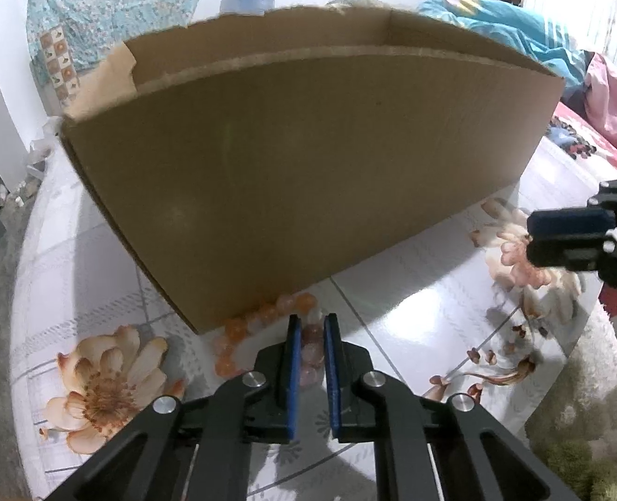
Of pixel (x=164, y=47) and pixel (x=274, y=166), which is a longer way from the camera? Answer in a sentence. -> Of pixel (x=164, y=47) and pixel (x=274, y=166), the one sitting further away is pixel (x=164, y=47).
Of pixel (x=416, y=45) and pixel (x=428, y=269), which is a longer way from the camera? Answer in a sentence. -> Of pixel (x=416, y=45) and pixel (x=428, y=269), the one sitting further away is pixel (x=416, y=45).
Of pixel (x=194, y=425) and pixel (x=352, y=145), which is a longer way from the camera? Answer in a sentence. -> Of pixel (x=194, y=425) and pixel (x=352, y=145), the one sitting further away is pixel (x=352, y=145).
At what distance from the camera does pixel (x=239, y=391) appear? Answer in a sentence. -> In camera coordinates, pixel (x=239, y=391) has a depth of 2.8 inches.
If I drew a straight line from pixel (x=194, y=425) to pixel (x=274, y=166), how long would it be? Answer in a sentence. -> Pixel (x=274, y=166) lies at a distance from pixel (x=194, y=425) of about 2.9 inches.
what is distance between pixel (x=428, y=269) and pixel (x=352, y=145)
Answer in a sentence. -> The segment joining pixel (x=428, y=269) and pixel (x=352, y=145) has a length of 3.9 inches.
